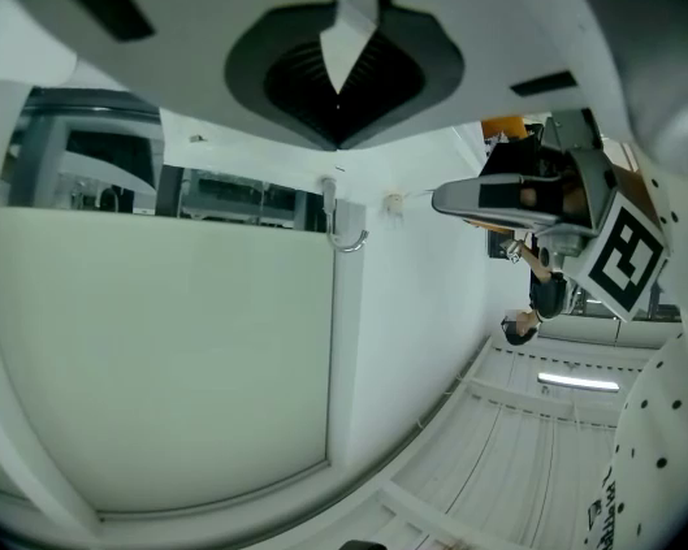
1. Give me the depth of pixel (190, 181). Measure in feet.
3.0 ft.
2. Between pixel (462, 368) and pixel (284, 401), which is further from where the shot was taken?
Pixel (462, 368).
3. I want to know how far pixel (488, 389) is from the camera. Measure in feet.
6.9 ft.
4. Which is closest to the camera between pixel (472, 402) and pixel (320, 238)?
Pixel (320, 238).
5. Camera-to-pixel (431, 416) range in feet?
6.0 ft.
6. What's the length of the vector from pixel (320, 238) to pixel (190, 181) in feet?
2.9 ft.
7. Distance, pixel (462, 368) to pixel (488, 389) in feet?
1.5 ft.
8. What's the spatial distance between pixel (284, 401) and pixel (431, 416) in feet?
5.9 ft.
